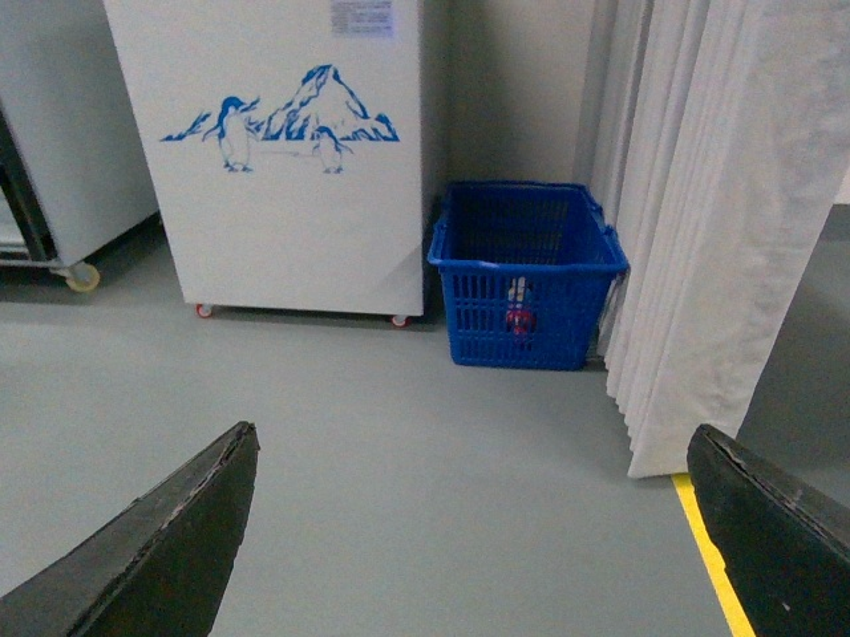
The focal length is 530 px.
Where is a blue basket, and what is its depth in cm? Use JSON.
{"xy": [521, 304], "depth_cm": 97.4}
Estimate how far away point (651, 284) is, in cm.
77.1
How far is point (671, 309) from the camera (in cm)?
69.0
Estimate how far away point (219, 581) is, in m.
0.088
